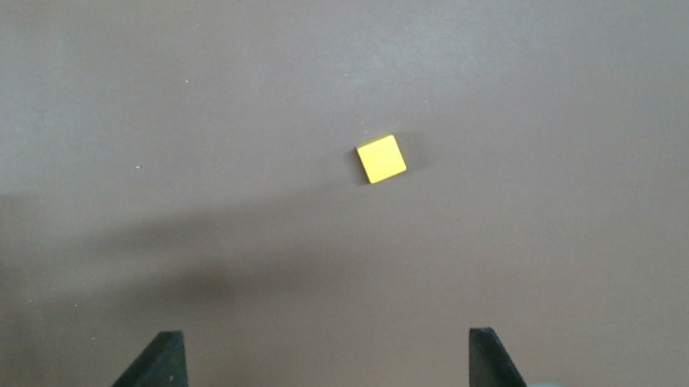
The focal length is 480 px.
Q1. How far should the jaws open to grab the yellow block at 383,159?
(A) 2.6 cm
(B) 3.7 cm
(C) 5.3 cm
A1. C

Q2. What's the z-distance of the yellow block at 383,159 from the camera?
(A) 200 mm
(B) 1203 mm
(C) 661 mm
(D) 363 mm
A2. C

